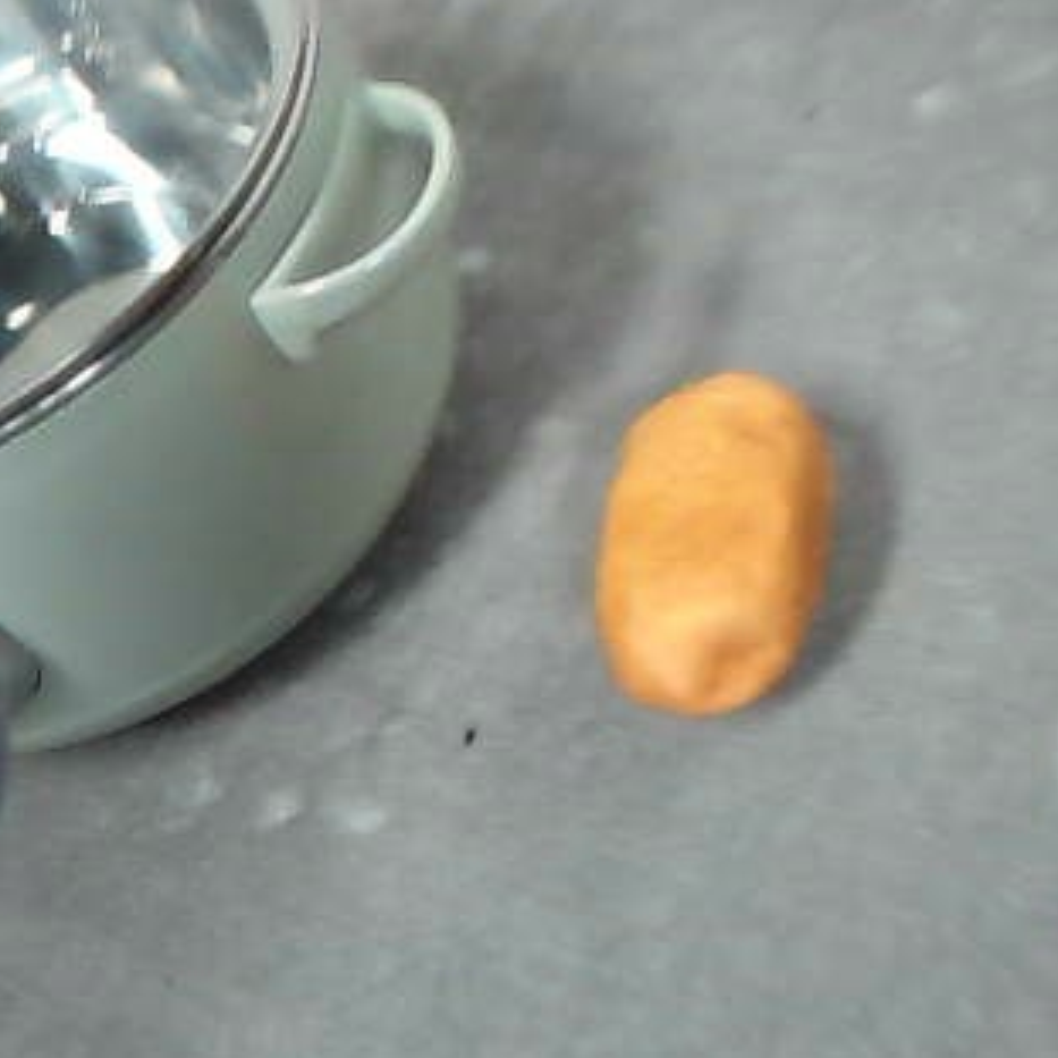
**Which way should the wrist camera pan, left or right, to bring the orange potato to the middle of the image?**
right

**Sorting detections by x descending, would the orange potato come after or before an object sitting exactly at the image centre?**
before

